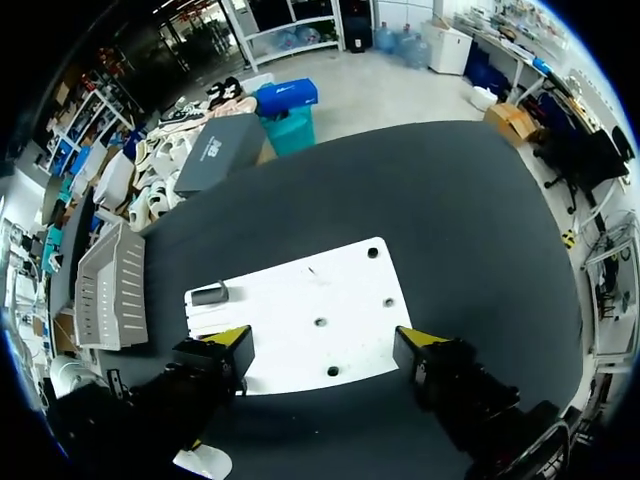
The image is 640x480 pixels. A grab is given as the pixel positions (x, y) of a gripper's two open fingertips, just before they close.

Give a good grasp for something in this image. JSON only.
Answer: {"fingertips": [[213, 282], [218, 312]]}

